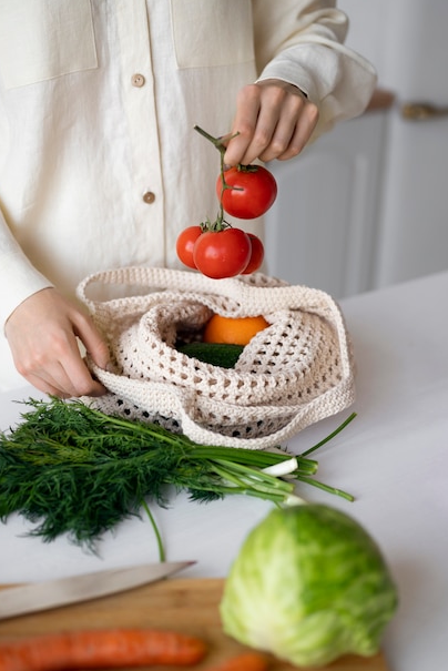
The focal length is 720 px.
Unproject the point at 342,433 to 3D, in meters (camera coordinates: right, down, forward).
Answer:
(0.15, 0.13, 0.94)

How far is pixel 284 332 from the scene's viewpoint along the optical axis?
91 centimetres

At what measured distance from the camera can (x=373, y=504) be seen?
31.8 inches

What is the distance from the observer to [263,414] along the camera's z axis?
819 millimetres

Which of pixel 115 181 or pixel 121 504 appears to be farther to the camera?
pixel 115 181

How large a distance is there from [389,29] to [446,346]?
66.3 inches

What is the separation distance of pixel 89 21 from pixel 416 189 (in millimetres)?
1919

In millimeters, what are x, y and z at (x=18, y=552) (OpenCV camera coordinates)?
(-210, 222, 738)

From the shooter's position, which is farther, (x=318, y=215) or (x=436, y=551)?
(x=318, y=215)

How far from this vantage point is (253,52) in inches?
43.7

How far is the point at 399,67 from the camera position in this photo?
8.11 feet

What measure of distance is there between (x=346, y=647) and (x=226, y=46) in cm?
84

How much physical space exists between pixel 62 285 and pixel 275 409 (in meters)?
0.44

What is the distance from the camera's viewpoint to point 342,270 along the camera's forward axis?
2739 millimetres

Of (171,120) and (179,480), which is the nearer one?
(179,480)

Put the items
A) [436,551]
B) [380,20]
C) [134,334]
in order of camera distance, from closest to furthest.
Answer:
[436,551]
[134,334]
[380,20]

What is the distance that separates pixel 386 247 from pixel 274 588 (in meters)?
2.35

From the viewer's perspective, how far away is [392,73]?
2.50 meters

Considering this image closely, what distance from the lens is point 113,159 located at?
3.43 ft

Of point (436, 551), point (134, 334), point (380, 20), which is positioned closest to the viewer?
point (436, 551)

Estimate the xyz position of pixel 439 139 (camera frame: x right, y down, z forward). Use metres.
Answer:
(0.77, -0.70, 2.59)

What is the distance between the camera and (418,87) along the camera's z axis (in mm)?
2483

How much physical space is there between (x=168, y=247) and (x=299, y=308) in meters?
0.26
